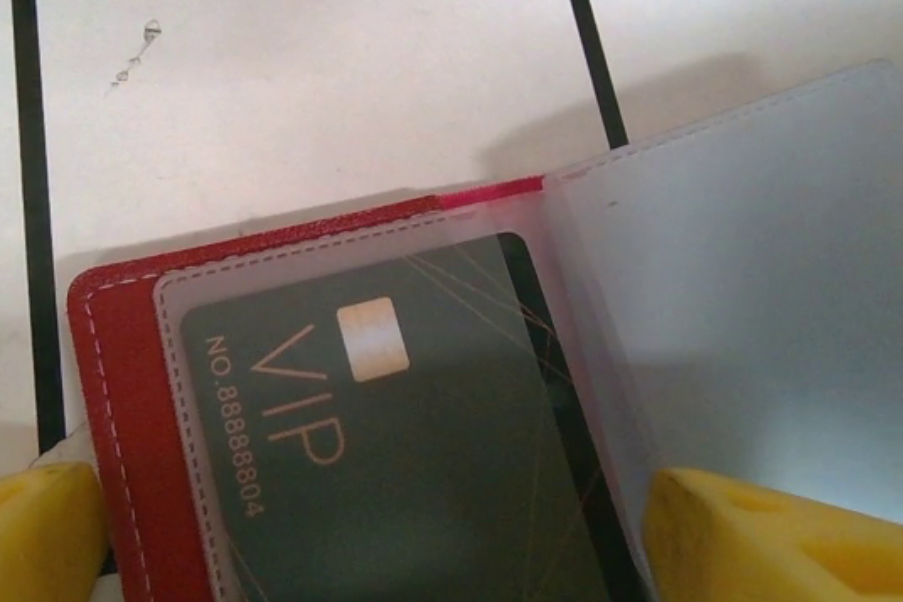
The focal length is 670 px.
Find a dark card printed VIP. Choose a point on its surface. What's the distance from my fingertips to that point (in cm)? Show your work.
Where the fingertips would meet: at (370, 499), depth: about 9.4 cm
Dark card printed VIP: at (400, 447), depth: about 9.4 cm
Forward = object depth - fingertip depth = 9.4 - 9.4 = 0.0 cm
Right of the fingertips: about 0.4 cm
Down from the fingertips: about -0.7 cm
Straight-line distance = sqrt(forward^2 + right^2 + down^2) = sqrt(0.0^2 + 0.4^2 + (-0.7)^2) = 0.8 cm
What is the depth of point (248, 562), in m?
0.089
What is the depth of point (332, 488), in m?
0.092
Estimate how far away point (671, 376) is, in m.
0.098
